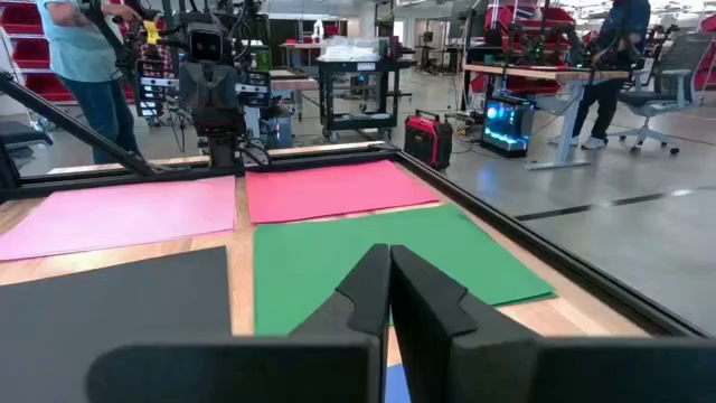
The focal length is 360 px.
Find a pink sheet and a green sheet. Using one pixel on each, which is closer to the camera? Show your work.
Pink sheet: pixel (309, 194), depth: about 64.3 cm
Green sheet: pixel (307, 252), depth: about 45.7 cm
Depths: 45.7 < 64.3
Closer to the camera: green sheet
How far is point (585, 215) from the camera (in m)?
2.324
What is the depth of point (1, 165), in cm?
61.2
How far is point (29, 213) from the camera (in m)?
0.569
